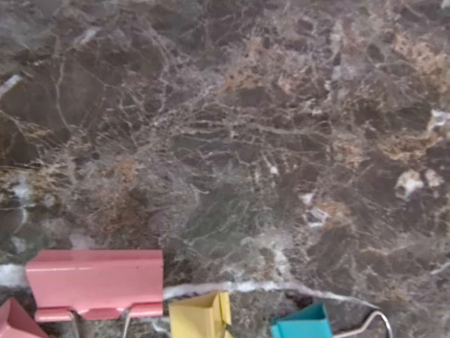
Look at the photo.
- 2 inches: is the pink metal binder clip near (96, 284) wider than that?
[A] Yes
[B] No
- [B]
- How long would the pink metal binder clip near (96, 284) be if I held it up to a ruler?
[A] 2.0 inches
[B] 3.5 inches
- [A]
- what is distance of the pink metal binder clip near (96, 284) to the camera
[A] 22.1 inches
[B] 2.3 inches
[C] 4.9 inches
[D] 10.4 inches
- [C]
